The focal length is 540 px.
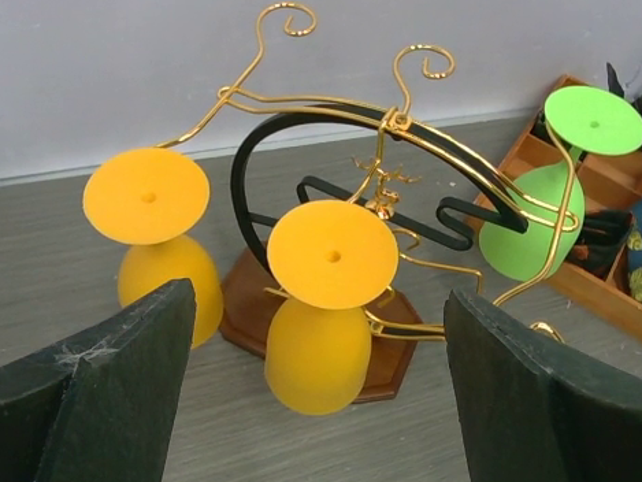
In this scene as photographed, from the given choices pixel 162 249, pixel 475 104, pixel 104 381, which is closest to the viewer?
pixel 104 381

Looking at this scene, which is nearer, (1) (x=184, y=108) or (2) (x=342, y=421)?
(2) (x=342, y=421)

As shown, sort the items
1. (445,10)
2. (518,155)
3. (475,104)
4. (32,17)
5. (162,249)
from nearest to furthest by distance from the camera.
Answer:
1. (162,249)
2. (32,17)
3. (445,10)
4. (518,155)
5. (475,104)

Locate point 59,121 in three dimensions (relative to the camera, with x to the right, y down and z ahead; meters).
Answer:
(-0.303, -0.139, 0.619)

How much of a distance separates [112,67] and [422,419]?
1.622 feet

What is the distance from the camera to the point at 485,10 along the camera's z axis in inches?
26.25

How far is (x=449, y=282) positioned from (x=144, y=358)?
0.555 meters

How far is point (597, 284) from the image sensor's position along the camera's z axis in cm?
59.4

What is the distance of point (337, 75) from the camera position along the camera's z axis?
2.250ft

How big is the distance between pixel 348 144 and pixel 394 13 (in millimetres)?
183

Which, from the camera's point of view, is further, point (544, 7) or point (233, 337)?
point (544, 7)

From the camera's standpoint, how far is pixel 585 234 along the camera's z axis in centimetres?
61.9

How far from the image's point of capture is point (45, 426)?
0.231 feet

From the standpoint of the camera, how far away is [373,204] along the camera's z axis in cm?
41.7

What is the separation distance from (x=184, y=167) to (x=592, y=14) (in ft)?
2.142

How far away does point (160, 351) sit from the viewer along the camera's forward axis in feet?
0.390

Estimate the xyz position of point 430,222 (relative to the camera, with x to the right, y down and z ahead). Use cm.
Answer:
(13.9, -2.3, 67.8)

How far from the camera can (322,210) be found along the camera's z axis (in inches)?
12.87

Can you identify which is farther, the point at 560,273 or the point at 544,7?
the point at 544,7

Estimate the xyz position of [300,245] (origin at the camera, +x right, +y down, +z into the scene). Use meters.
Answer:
(-0.012, 0.003, 0.311)

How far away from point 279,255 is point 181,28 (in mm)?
375

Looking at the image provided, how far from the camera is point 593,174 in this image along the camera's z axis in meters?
0.700

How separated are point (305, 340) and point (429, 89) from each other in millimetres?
508
